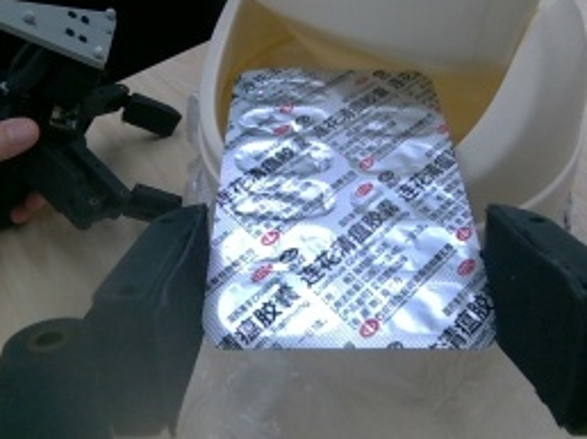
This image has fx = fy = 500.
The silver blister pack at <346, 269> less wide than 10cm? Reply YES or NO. YES.
